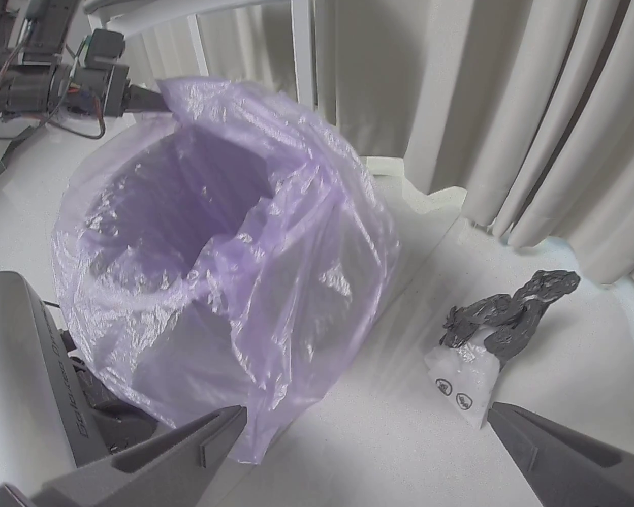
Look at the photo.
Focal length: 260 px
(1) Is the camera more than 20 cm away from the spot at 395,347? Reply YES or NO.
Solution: YES
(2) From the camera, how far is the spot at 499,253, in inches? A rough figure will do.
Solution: 16 in
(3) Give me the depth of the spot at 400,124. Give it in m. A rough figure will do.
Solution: 0.51 m
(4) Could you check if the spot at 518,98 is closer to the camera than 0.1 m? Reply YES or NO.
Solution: NO
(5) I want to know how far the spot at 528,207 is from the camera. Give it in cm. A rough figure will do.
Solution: 34 cm
